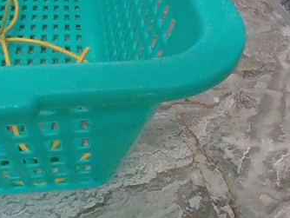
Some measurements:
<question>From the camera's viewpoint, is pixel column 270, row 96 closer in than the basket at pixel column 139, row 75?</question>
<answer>no</answer>
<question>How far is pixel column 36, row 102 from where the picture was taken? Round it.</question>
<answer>8 cm</answer>
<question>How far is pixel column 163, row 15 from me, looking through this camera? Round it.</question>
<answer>14 cm</answer>
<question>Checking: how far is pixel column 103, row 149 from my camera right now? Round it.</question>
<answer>14 cm</answer>
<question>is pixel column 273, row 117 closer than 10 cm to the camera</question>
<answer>no</answer>
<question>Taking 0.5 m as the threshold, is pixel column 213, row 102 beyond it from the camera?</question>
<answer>no</answer>
